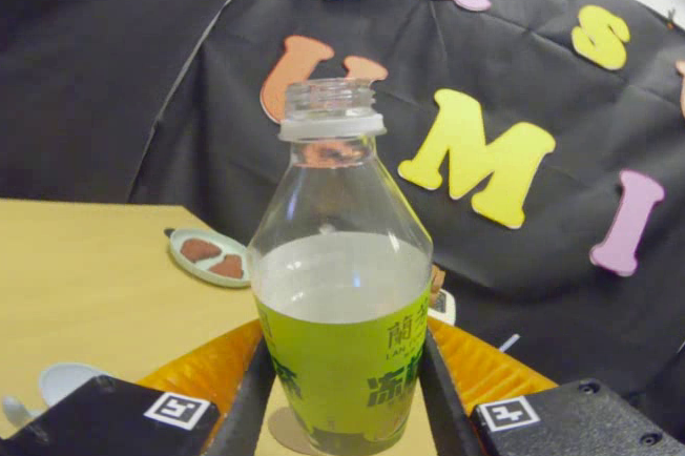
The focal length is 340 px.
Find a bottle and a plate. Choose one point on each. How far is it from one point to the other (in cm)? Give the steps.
Bottle: at (340, 244), depth ≈ 10.0 cm
Plate: at (196, 268), depth ≈ 56.2 cm
Difference in the image plane ≈ 32.6 cm
Depth difference = 56.2 - 10.0 = 46.2 cm
Total distance = √(difference in the image plane² + depth difference²) = √(32.6² + 46.2²) = 56.5 cm
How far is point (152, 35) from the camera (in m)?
0.78
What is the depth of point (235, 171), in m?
0.86
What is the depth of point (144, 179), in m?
0.94
